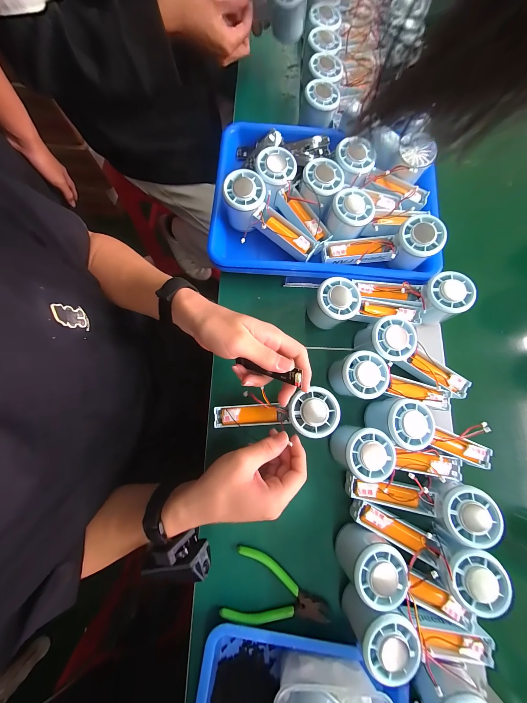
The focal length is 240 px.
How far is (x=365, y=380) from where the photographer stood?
28.7 centimetres

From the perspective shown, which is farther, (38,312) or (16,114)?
(16,114)

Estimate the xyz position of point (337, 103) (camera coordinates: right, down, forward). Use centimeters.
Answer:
(11.8, -39.6, 38.3)

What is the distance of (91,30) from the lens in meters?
0.354

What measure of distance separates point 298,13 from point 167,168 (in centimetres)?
33.2

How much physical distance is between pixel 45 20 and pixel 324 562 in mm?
826

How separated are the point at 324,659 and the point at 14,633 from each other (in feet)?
0.958

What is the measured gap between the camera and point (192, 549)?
0.838 feet

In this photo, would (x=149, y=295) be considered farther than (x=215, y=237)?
No

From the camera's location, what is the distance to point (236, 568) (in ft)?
0.976

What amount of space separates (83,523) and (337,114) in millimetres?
683

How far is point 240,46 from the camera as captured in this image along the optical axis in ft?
1.336

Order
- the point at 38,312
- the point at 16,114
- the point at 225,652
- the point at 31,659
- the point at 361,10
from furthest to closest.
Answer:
the point at 31,659, the point at 361,10, the point at 16,114, the point at 225,652, the point at 38,312

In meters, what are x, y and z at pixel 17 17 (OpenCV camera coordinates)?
(-0.335, -0.454, 0.327)

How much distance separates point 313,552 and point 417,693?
164mm

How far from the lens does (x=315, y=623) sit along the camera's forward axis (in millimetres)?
277

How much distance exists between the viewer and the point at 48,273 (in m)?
0.212

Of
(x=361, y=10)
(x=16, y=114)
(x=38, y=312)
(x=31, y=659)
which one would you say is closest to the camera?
(x=38, y=312)

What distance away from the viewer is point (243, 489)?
23.4 centimetres

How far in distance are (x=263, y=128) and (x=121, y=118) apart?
29.2cm

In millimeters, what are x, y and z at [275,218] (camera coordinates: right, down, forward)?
(18, -191, 344)

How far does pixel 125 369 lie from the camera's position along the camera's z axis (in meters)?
0.319

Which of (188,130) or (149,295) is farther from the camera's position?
(188,130)
